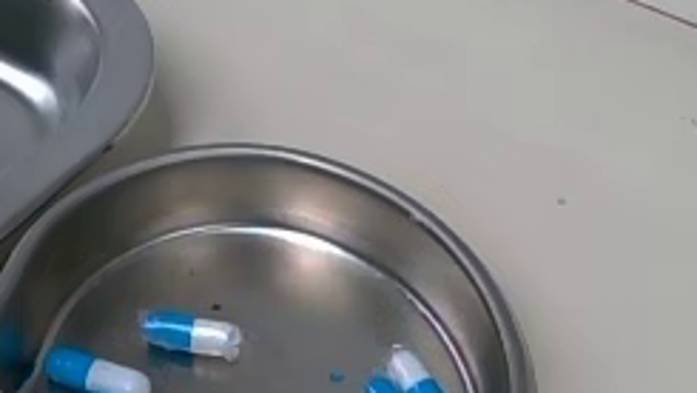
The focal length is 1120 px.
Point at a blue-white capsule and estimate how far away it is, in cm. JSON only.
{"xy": [78, 371], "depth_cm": 22.3}
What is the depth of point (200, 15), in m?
0.296
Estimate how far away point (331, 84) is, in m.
0.281
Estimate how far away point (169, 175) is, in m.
0.242
